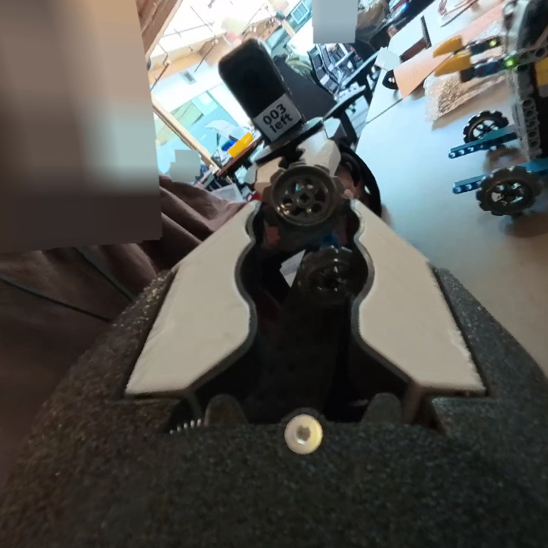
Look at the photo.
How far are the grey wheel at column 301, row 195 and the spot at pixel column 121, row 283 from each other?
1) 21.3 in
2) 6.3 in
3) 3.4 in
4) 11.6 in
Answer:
4
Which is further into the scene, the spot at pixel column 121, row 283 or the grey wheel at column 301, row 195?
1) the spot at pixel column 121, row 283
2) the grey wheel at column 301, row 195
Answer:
1
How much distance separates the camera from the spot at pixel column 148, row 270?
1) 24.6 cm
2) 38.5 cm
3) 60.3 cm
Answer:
2
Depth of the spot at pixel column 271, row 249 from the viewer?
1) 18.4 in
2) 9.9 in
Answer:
1
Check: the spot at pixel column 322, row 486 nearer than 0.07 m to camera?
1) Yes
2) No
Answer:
1
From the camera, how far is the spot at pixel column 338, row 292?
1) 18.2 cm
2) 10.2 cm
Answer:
1
